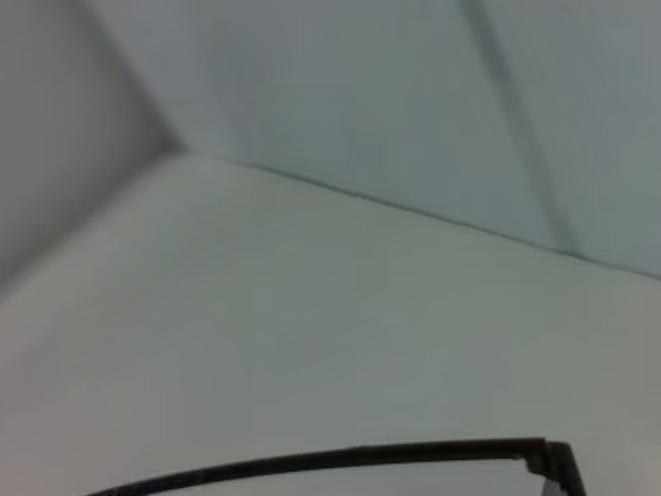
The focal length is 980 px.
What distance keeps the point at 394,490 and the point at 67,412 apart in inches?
9.55

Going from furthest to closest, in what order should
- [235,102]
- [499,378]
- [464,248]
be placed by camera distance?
[235,102] → [464,248] → [499,378]

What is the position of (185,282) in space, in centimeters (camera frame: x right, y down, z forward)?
(-9.8, 2.4, 66.4)

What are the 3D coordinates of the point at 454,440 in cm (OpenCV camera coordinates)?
(5.9, 9.2, 46.5)

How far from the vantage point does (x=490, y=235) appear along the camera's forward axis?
1.857 feet

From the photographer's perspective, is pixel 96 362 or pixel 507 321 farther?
pixel 96 362

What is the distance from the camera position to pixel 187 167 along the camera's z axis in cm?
79.0

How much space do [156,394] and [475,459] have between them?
21.7 centimetres

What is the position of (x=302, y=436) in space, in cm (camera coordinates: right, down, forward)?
(-1.5, 9.8, 51.0)

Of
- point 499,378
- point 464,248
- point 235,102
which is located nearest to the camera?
point 499,378

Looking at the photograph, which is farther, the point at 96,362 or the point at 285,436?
the point at 96,362

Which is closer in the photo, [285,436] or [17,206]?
[285,436]

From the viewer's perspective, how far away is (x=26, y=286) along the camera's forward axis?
2.442 feet

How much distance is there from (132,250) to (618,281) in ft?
1.219

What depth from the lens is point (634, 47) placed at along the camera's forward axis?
383 millimetres

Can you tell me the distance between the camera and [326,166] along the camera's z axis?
664 mm

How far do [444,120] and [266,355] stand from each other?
0.171 m

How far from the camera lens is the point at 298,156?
686mm

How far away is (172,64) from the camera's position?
0.731 meters

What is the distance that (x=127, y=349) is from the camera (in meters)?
0.634

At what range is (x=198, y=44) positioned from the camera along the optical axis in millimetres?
678

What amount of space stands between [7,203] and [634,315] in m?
0.495

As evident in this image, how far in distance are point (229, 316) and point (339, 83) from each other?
6.32 inches
